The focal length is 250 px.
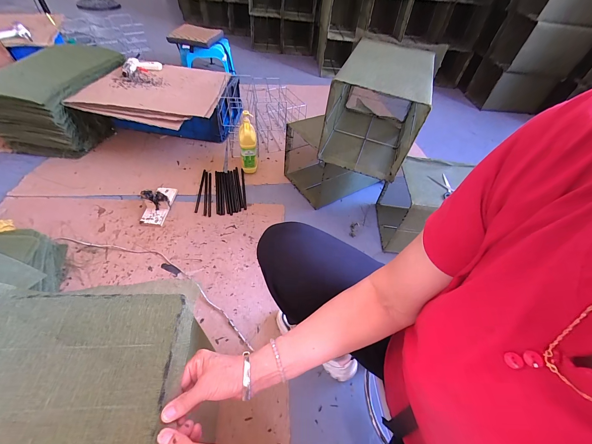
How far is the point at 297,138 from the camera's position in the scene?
44.46 inches

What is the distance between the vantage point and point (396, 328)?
36.4 cm

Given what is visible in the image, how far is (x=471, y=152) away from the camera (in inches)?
60.46

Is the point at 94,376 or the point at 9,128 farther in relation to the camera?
the point at 9,128

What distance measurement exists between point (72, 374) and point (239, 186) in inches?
35.25

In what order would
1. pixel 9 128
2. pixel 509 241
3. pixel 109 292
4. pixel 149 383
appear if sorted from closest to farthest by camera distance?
pixel 509 241
pixel 149 383
pixel 109 292
pixel 9 128

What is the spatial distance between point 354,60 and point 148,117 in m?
0.852

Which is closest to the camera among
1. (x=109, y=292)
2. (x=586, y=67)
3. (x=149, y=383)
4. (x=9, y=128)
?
(x=149, y=383)

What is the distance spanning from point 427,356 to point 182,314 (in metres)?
0.324

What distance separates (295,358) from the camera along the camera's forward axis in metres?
0.346

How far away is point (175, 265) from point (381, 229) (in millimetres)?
797

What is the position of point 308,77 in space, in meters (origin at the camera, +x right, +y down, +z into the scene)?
(0.106, -1.187, 2.089)

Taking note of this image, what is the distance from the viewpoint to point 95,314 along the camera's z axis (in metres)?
0.357

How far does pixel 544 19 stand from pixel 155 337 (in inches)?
89.37

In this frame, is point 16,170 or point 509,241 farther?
point 16,170

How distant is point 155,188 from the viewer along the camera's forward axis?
1118 mm

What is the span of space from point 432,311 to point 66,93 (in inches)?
58.94

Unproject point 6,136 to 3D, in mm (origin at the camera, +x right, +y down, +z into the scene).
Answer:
(-1281, -380, 1128)

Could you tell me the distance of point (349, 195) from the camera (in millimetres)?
1166

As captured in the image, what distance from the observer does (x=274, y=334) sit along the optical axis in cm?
75.4

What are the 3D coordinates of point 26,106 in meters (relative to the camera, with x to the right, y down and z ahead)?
(-1.052, -0.449, 0.995)

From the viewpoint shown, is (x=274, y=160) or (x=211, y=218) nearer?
(x=211, y=218)

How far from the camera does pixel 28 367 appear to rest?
314 millimetres
